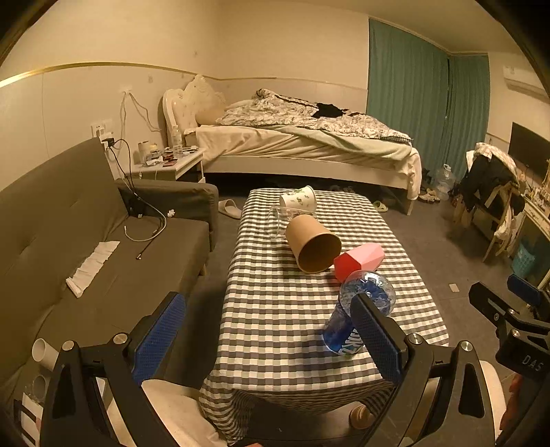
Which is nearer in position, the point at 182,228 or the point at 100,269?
the point at 100,269

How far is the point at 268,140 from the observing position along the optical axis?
144.7cm

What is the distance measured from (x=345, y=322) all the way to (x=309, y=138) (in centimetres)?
144.7

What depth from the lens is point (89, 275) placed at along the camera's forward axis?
57.4 centimetres

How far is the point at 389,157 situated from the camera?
4.392ft

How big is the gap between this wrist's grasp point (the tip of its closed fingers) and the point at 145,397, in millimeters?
97

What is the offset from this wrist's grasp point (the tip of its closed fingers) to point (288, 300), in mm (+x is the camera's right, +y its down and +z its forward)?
(36, 72, 202)

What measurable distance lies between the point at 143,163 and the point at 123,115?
355mm

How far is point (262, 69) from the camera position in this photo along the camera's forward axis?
2244mm

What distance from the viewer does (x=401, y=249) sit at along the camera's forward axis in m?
0.442

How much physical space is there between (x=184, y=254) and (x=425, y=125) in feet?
12.395

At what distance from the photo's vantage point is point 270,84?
2.368 meters

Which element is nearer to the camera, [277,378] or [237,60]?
[277,378]

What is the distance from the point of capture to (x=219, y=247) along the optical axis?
47.85 inches

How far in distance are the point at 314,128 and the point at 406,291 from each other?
4.618ft

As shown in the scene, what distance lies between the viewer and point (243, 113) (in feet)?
5.093

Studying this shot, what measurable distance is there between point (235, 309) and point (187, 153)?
121.6 cm

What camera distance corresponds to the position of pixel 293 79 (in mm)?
2298

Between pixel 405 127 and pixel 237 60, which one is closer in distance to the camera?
pixel 237 60

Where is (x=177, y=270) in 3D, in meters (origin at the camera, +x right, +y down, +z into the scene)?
(-0.303, 0.118, 0.664)

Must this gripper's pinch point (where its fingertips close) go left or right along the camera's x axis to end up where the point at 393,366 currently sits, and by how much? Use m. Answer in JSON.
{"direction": "right", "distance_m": 0.051}

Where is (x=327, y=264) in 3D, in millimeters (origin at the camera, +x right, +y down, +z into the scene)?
(115, 56, 389)

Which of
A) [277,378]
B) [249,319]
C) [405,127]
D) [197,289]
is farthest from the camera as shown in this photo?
[405,127]

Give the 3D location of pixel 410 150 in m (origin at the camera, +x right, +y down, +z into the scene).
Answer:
(1.151, -0.682, 1.312)

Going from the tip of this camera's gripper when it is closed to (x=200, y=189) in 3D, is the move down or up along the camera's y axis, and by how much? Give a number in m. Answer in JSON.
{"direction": "up", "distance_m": 0.234}

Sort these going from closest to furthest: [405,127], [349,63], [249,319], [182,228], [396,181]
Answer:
[249,319] → [182,228] → [396,181] → [349,63] → [405,127]

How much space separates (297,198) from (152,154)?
40.30 inches
